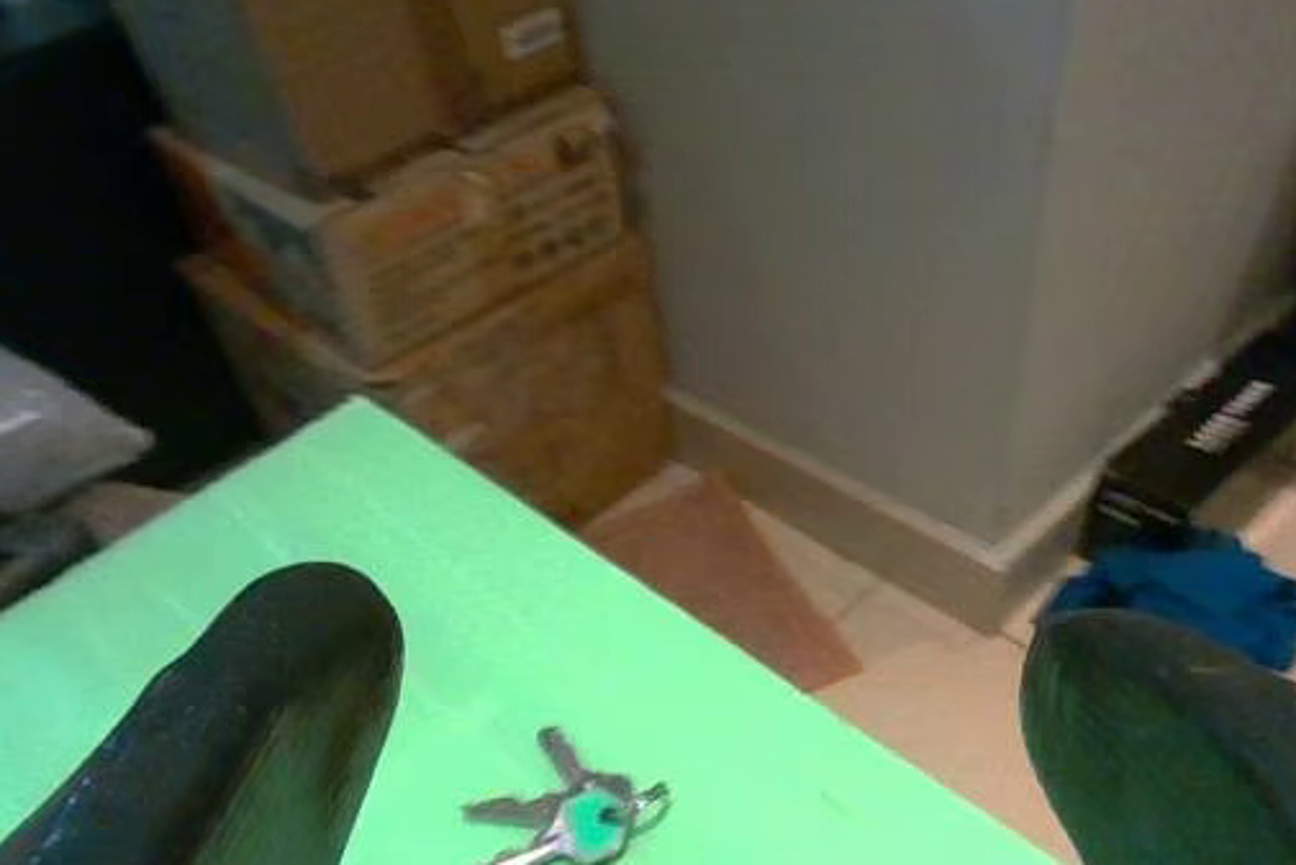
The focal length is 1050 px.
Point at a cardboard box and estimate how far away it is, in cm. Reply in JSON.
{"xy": [350, 60], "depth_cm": 83.4}
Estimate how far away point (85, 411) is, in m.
0.71
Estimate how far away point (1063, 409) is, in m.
0.90
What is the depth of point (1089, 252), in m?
0.80
